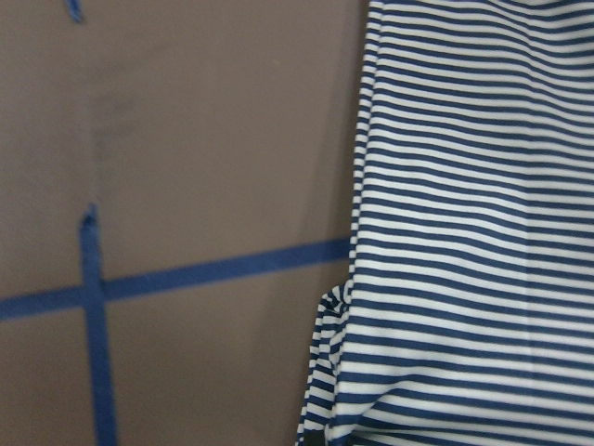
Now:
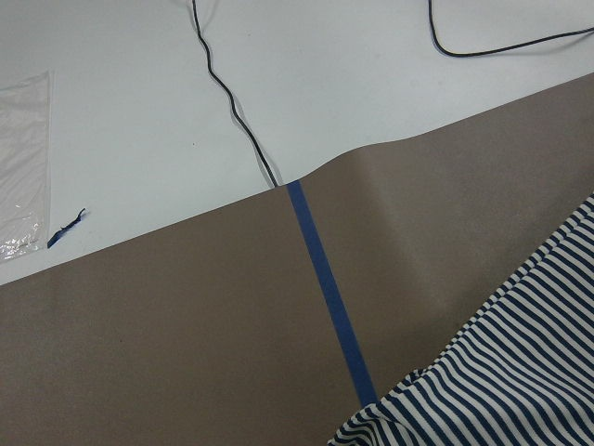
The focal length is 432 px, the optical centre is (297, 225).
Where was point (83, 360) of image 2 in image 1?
out of view
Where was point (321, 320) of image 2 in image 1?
out of view
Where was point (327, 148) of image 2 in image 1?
out of view
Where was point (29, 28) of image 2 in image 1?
out of view
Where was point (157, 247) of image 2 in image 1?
out of view
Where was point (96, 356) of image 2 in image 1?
out of view
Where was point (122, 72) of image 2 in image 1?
out of view
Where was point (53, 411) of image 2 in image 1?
out of view
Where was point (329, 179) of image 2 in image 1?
out of view
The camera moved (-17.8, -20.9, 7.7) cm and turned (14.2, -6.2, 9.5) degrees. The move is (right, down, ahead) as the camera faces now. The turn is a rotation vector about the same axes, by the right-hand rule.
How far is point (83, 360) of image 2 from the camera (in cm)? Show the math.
In image 1: out of view, so can't triangulate
Depth ≈ 28.9 cm
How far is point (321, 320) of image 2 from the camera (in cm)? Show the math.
In image 1: out of view, so can't triangulate
Depth ≈ 26.9 cm
